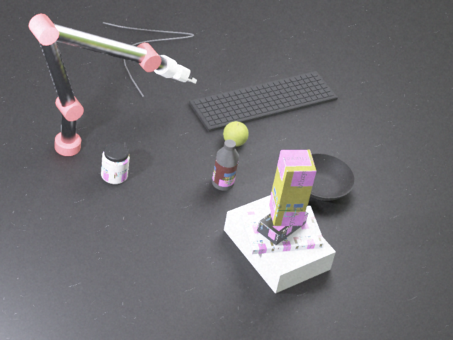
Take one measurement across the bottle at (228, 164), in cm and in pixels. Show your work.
True size ≈ 5.8 cm
Edge pixels: (215, 162), (236, 166)
Apparent size = sqrt((236 - 215)^2 + (166 - 162)^2) = 21 px
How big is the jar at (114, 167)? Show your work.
True size ≈ 10.8 cm
Edge pixels: (113, 182), (117, 142)
Apparent size = sqrt((117 - 113)^2 + (182 - 142)^2) = 40 px
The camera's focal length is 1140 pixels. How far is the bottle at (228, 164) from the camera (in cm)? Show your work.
Distance = focal length * true size / apparent size = 1140 * 5.8 / 21 = 314.9 cm
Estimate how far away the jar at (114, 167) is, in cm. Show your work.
Distance = focal length * true size / apparent size = 1140 * 10.8 / 40 = 307.8 cm
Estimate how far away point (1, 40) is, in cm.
341.1
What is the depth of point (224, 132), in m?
3.19
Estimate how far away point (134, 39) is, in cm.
349.9
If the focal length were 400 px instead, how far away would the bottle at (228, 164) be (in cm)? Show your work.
Distance = focal length * true size / apparent size = 400 * 5.8 / 21 = 110.5 cm
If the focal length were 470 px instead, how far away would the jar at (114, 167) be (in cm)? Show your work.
Distance = focal length * true size / apparent size = 470 * 10.8 / 40 = 126.9 cm
